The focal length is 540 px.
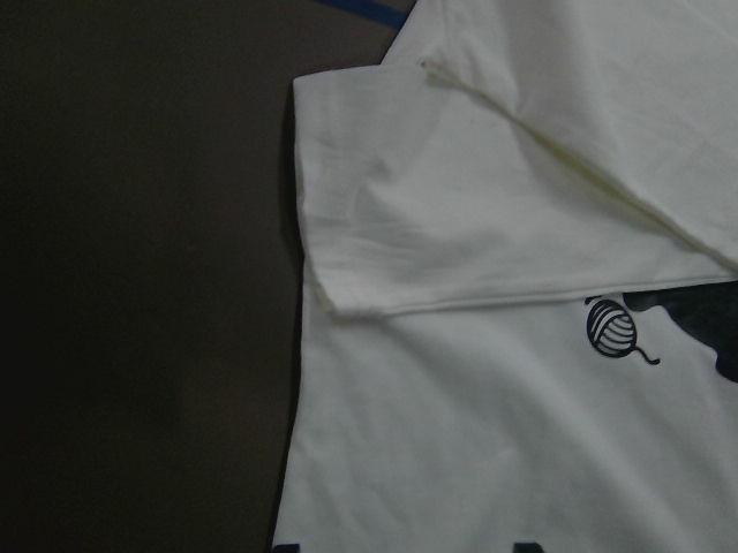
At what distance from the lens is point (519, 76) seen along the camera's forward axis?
27.5 centimetres

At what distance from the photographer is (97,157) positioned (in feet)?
0.709

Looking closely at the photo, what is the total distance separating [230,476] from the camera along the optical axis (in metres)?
0.219

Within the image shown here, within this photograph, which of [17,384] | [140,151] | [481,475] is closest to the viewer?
[17,384]

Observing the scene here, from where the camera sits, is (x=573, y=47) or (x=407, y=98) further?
(x=573, y=47)

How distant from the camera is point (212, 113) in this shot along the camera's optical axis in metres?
0.230

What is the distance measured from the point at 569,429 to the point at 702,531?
97 millimetres

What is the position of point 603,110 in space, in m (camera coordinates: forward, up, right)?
(0.287, 0.091, 0.125)

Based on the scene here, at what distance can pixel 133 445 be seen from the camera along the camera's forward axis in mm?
210

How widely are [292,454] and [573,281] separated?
6.31 inches

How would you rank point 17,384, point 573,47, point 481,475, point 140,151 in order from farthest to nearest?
point 573,47 → point 481,475 → point 140,151 → point 17,384

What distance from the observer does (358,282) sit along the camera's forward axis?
24.1 cm

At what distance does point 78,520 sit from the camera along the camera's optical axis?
20.2 cm

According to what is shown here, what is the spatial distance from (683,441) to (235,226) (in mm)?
249

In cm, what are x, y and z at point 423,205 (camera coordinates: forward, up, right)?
(25.2, 3.5, 2.5)

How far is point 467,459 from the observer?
0.246 m

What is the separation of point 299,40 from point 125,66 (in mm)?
76

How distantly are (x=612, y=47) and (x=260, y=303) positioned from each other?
0.236 m

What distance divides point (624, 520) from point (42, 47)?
33.5 cm

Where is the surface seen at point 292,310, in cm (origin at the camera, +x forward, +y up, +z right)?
(23.3, -1.3, -3.3)

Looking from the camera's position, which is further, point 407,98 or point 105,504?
point 407,98

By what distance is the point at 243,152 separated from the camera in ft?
0.763
